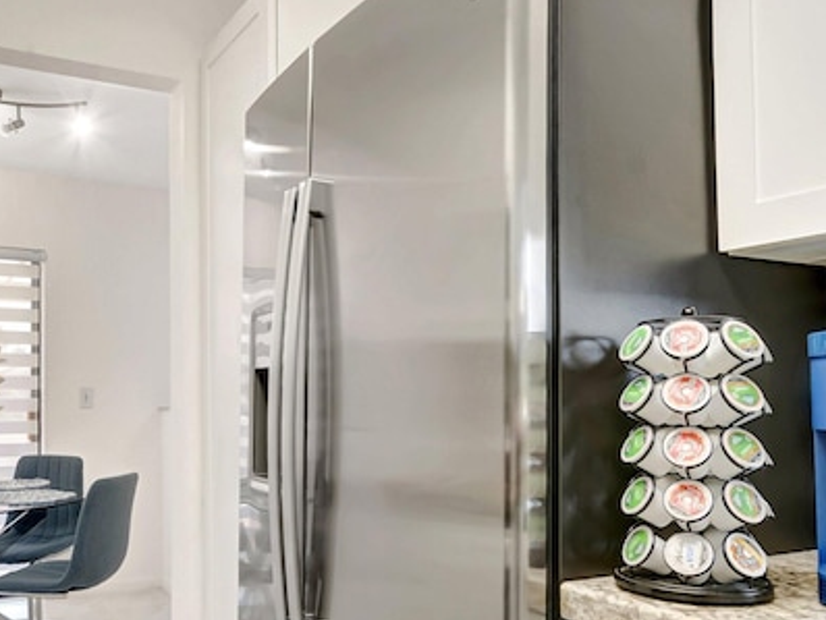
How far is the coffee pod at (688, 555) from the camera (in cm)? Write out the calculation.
Opposite edges: (663, 555), (714, 555)
Real size ≈ 6.5 cm
Size in the image = 714 - 663 = 51 px
Focal length ≈ 790 px
Depth = focal length × real size / size in the image = 790 × 6.5 / 51 = 100.7 cm
